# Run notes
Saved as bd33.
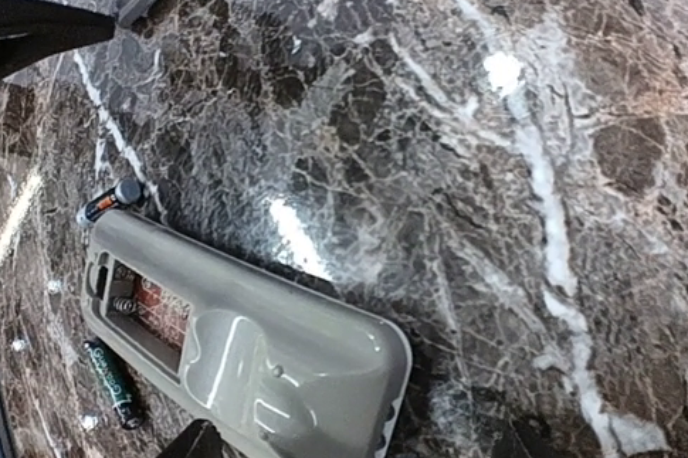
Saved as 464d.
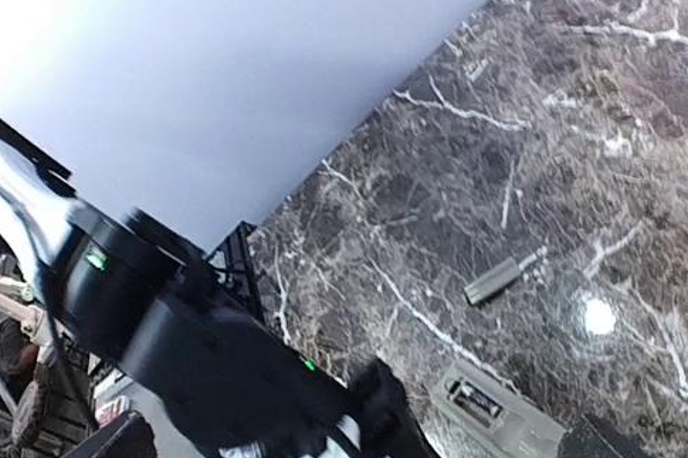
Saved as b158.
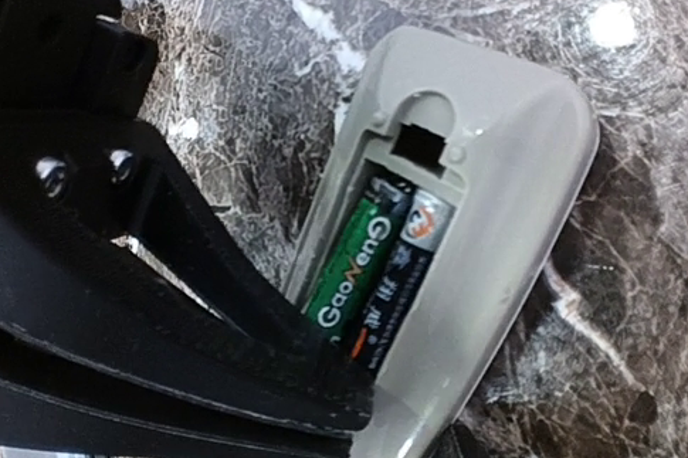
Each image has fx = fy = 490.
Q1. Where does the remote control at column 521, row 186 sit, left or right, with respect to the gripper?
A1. Right.

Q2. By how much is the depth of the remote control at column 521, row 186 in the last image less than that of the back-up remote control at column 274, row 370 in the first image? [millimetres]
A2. 29mm.

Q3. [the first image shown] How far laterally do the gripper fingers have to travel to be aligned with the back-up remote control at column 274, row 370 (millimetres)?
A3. Left by 19mm.

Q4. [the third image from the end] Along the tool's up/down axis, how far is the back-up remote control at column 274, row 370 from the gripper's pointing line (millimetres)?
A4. Up by 8mm.

